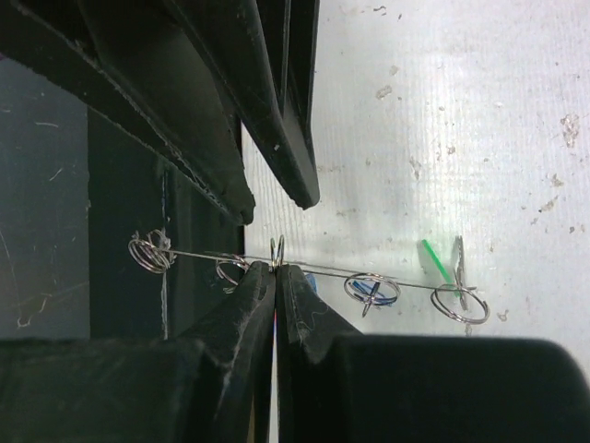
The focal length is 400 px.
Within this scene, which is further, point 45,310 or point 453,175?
point 45,310

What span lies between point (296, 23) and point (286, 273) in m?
0.083

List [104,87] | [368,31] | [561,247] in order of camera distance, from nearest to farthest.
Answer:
[104,87], [561,247], [368,31]

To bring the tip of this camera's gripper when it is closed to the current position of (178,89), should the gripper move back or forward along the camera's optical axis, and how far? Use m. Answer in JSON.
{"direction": "back", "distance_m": 0.042}

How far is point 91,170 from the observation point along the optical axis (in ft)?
1.087

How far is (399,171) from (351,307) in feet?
0.336

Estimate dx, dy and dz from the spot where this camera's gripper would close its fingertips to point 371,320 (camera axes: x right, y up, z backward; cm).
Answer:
(6.1, -5.2, -13.5)

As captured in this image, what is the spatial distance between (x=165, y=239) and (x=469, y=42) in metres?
0.266

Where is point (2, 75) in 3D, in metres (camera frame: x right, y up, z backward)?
(-0.267, 0.134, -0.353)

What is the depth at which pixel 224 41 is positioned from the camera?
9.4cm

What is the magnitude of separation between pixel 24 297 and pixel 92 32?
33.2 centimetres

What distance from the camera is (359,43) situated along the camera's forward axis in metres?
0.293

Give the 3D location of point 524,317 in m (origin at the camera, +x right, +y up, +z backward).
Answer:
(0.150, -0.063, -0.266)

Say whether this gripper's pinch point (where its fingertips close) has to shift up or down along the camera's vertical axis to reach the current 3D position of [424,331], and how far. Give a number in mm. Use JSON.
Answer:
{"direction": "down", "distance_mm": 58}

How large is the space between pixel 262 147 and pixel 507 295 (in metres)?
0.223

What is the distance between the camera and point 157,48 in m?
0.100

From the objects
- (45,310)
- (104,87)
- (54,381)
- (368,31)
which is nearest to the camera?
(54,381)

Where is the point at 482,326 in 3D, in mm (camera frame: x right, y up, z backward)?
(125, -70, -270)

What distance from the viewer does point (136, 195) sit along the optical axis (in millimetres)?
322

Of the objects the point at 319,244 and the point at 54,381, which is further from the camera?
the point at 319,244

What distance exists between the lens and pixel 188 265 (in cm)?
31.2

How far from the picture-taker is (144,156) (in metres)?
0.322

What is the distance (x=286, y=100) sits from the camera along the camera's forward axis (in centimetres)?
12.7

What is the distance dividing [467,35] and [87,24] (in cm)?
26.6

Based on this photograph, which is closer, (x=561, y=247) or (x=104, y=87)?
(x=104, y=87)

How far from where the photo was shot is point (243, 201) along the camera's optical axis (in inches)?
5.54

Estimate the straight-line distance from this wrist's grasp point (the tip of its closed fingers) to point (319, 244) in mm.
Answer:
147
